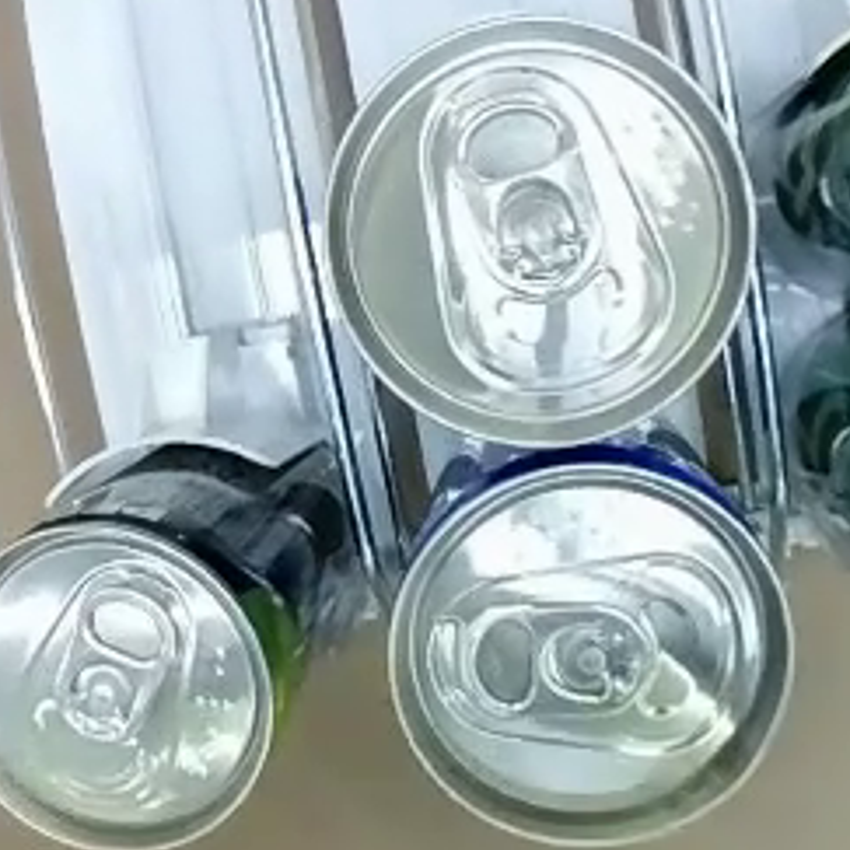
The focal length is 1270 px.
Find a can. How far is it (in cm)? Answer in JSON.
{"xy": [540, 211], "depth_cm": 14.5}
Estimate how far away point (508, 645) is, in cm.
16.1
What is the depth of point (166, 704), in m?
0.18
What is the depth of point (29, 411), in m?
0.29
